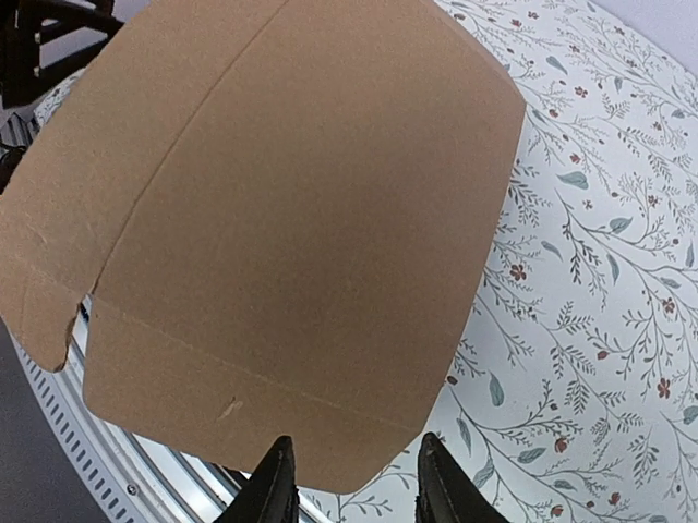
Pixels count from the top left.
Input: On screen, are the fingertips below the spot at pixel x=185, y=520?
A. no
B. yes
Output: A
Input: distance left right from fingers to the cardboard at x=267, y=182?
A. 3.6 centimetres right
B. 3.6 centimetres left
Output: B
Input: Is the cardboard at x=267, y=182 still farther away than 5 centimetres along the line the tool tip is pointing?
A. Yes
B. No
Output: A
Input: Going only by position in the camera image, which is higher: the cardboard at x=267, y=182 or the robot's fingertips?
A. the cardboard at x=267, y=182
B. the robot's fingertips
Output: A
